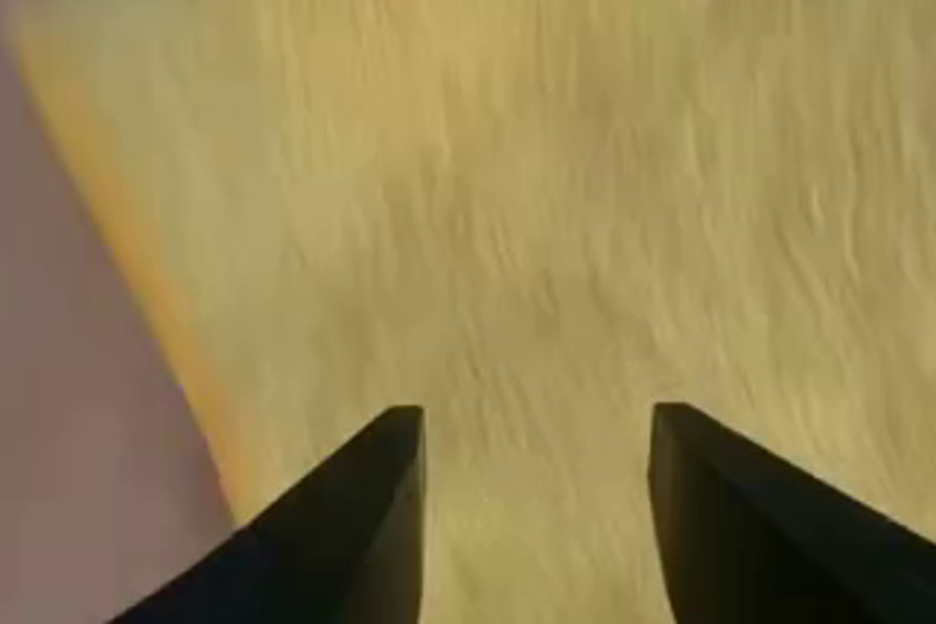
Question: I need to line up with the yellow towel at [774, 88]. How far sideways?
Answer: Around 46 mm right.

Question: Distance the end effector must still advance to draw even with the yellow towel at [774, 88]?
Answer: About 68 mm, forward only.

